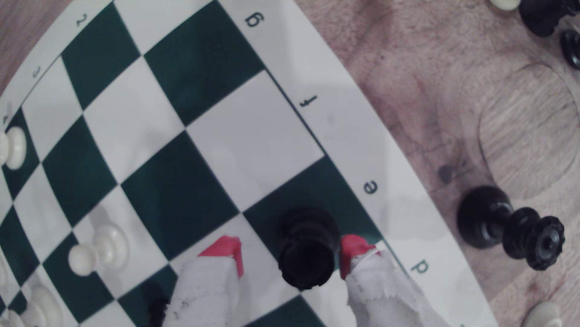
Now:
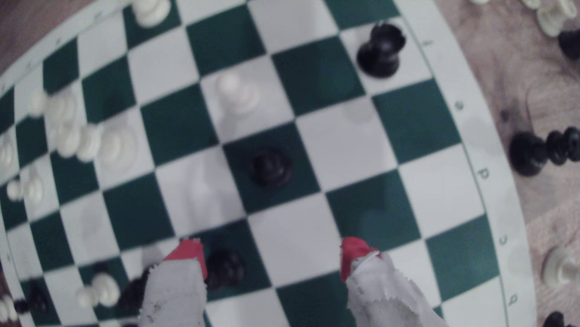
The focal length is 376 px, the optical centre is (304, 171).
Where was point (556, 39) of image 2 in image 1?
[517, 16]
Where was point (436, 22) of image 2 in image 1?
[316, 62]
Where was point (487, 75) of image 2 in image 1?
[410, 121]
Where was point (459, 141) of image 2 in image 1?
[380, 237]
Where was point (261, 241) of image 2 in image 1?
out of view
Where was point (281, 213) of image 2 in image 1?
out of view
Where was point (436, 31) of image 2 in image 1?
[317, 77]
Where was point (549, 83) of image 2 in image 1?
[513, 93]
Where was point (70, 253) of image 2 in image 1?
out of view
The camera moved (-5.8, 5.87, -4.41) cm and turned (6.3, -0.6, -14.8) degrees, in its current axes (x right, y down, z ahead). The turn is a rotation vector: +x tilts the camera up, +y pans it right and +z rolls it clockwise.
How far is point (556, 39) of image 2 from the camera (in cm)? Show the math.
In image 1: (517, 16)
Lens distortion: too large to triangulate
Depth ≈ 17.4 cm
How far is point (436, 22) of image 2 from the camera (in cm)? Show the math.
In image 1: (316, 62)
Lens distortion: too large to triangulate
Depth ≈ 17.6 cm
